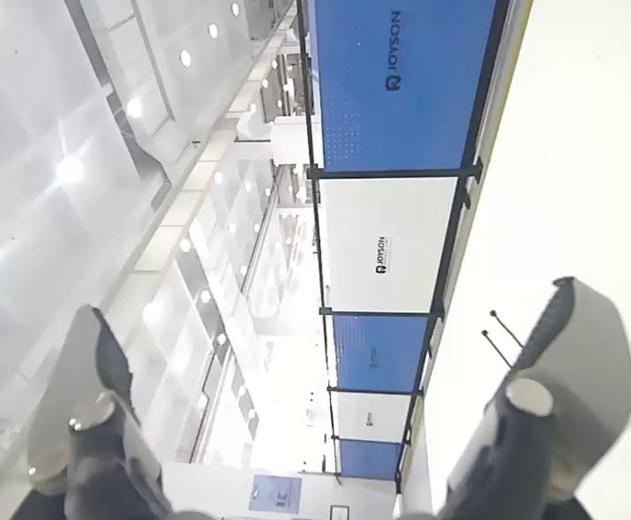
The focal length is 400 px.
Taking depth into account, the surface at (253, 202) and the surface at (265, 325) are 5.9 ft apart.
The surface at (258, 123) appears at a camera distance of 18.0 ft.
The camera's distance to the surface at (253, 202) comes out to 18.2 ft.
Comparing how far the surface at (9, 128) and the surface at (178, 168) are from the camera, the farther is the surface at (178, 168).
Measured from the camera, the surface at (92, 255) is 12.6 ft away.
